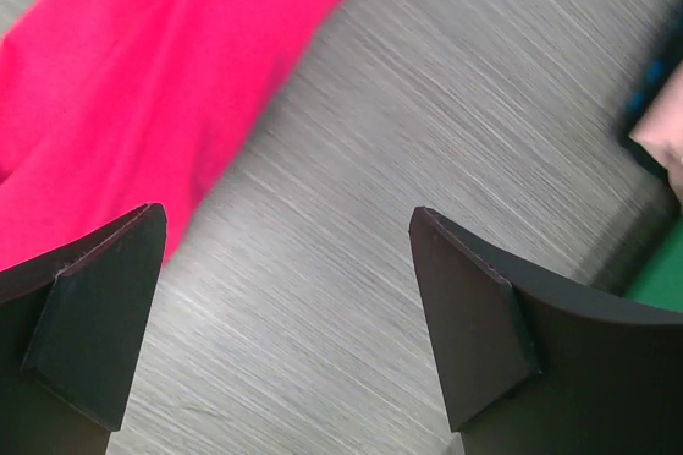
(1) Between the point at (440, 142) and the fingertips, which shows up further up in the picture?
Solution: the point at (440, 142)
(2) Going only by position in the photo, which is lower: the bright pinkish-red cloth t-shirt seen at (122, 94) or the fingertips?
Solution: the fingertips
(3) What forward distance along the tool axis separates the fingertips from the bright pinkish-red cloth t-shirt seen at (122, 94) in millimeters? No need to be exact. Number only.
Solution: 114
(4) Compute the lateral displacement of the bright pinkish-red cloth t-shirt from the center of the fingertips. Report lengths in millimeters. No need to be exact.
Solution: left 92
